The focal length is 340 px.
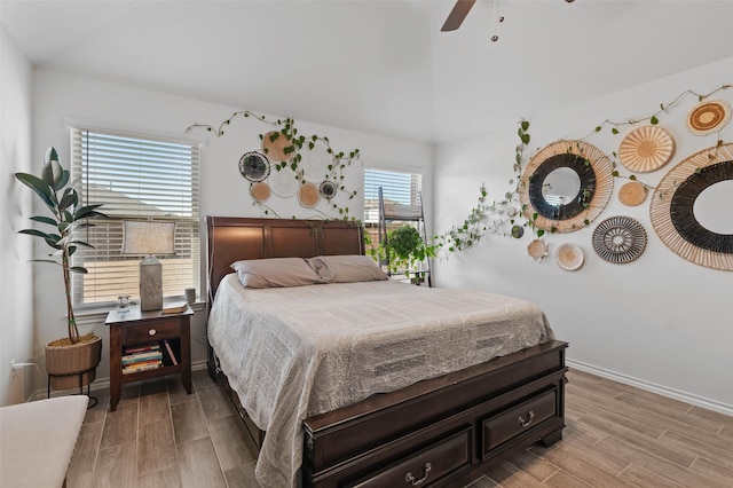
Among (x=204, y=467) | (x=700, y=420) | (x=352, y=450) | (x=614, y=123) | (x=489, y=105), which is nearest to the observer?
(x=352, y=450)

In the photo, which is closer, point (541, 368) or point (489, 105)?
point (541, 368)

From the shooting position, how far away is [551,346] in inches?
83.0

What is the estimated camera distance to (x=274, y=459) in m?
1.41

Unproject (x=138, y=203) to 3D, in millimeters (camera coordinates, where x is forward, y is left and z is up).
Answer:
(3041, 2054, 365)

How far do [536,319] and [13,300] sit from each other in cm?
342

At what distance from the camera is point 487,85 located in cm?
357

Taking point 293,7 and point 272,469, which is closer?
point 272,469

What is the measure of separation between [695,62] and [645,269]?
165 cm

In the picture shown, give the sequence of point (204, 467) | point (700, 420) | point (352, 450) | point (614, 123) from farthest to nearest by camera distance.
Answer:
point (614, 123)
point (700, 420)
point (204, 467)
point (352, 450)

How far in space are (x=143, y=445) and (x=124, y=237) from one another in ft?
4.84

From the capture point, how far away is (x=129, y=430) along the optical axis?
2217 mm

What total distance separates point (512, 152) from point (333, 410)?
3.61 meters

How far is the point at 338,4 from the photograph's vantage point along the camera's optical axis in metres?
2.79

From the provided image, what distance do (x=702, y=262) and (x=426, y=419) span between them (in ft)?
8.53

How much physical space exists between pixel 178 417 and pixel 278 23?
3.11 m

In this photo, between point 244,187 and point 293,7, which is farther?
point 244,187

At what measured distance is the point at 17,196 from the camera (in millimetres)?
2344

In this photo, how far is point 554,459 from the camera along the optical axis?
6.40 feet

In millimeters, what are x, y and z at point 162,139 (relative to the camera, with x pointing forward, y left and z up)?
(3115, 1883, 965)

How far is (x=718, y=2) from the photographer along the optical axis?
2.24 meters

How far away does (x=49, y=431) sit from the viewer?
1.18 metres

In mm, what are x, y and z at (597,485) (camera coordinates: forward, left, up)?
(1751, -1194, -1248)
